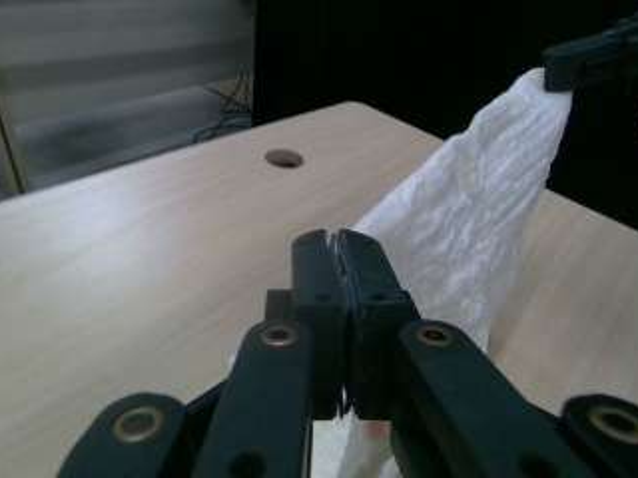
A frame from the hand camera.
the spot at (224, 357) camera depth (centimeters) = 30.5
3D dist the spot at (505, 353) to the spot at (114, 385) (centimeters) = 29.3
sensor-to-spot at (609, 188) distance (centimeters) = 98.8
